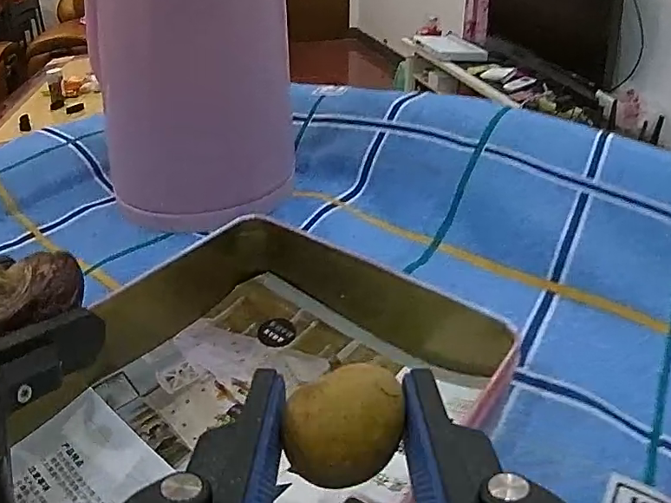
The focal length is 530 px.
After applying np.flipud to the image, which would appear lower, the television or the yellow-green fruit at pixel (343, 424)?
the television
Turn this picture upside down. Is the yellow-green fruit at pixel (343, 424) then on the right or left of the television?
right
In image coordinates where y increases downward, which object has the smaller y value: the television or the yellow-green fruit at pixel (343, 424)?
the television
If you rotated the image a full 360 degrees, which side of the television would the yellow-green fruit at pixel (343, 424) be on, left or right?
left
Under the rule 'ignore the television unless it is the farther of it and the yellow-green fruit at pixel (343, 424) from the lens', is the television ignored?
no
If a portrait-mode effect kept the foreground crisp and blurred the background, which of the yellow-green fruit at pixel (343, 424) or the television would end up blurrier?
the television
